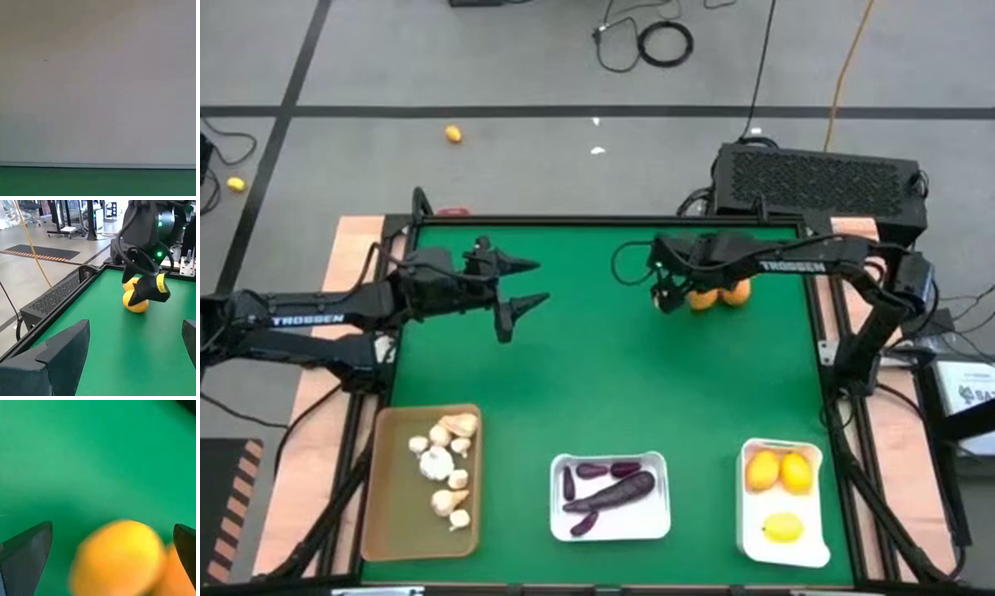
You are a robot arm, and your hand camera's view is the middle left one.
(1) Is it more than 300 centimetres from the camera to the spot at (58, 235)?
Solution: Yes
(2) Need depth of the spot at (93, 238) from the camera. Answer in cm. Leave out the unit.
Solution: 399.1
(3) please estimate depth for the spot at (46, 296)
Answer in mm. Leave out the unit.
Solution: 1076
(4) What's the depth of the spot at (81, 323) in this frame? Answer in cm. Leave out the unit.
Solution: 9.9
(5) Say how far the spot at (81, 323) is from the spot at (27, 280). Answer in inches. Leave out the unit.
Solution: 104.1
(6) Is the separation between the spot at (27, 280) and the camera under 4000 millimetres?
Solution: Yes
